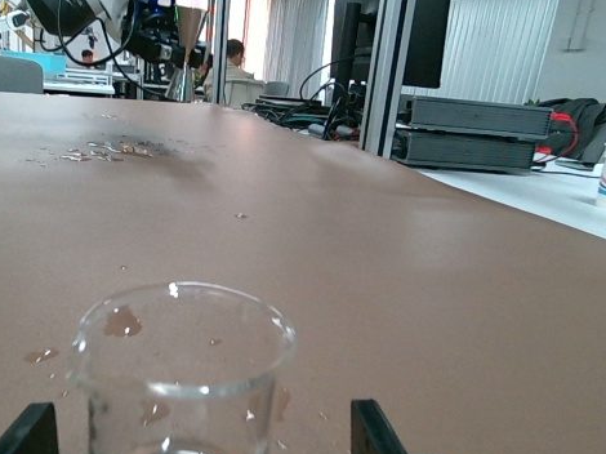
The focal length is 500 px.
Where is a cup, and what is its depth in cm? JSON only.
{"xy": [179, 361], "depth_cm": 21.4}
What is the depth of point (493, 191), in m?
0.712
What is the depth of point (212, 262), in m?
0.328
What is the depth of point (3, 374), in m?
0.194
